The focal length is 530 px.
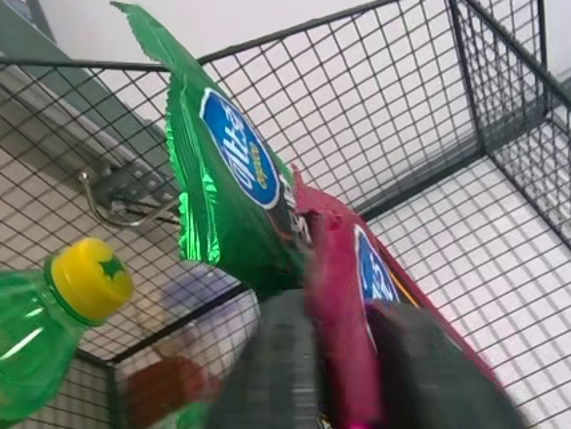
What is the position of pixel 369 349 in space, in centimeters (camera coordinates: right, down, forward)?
(1.5, 2.3, 8.9)

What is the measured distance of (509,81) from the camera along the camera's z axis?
0.272 meters

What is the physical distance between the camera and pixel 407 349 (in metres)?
0.076

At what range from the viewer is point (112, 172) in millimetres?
534

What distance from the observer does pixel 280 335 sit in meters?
0.079

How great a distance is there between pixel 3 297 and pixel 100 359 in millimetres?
253

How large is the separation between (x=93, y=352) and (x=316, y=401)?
1.333ft

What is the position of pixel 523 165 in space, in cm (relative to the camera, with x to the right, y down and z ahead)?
(14.4, -2.9, 31.3)

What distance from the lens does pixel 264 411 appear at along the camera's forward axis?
2.59 inches

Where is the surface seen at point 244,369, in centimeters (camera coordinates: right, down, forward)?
(-0.6, 2.2, 7.3)

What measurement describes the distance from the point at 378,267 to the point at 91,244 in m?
0.115

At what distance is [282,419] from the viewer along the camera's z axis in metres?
0.065

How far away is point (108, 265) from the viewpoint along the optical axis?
0.195 m

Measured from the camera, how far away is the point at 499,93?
0.290m

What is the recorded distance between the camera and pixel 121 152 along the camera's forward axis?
0.537 meters

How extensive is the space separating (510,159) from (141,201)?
384 millimetres
